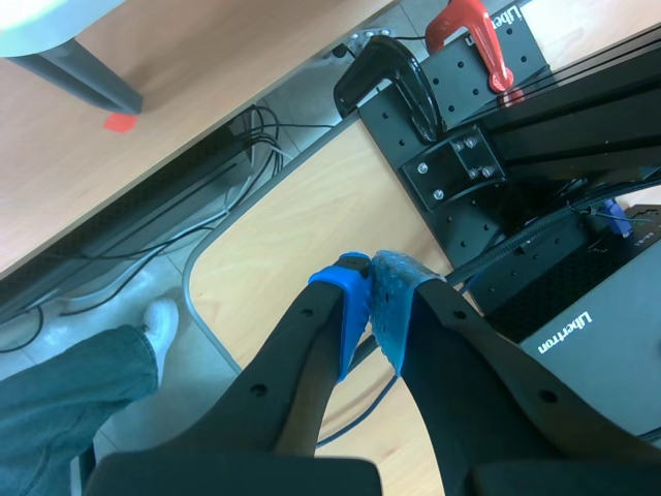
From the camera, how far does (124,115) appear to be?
368mm

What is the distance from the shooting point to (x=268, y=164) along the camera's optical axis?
102.6 cm

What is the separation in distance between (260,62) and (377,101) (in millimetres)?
116

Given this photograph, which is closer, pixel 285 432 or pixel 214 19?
pixel 285 432

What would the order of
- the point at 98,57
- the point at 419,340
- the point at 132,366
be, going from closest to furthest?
the point at 419,340, the point at 98,57, the point at 132,366

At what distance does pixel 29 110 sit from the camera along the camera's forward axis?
0.356 meters

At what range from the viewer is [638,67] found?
0.646ft

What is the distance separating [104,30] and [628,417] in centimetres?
61.1

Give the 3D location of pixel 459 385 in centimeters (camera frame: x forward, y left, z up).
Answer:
(8.5, -2.6, -2.7)

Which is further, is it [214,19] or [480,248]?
[480,248]

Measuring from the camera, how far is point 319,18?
38.4cm

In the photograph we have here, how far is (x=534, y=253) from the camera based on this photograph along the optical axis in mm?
436

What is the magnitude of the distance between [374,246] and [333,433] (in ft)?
0.683

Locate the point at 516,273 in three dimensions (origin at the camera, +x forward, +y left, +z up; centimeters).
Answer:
(43.8, -19.8, -1.8)

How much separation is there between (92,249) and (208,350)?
62.9 cm

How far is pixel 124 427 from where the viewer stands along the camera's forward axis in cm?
108.9

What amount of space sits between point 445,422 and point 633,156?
0.715 ft

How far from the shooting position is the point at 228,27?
37.2 cm

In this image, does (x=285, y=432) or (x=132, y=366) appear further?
(x=132, y=366)

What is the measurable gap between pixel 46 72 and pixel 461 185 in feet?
1.117

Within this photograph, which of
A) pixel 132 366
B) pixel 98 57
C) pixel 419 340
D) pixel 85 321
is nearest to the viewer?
pixel 419 340

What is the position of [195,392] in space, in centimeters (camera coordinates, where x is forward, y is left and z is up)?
(110.4, 37.8, -37.1)

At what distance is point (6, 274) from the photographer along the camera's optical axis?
378 millimetres
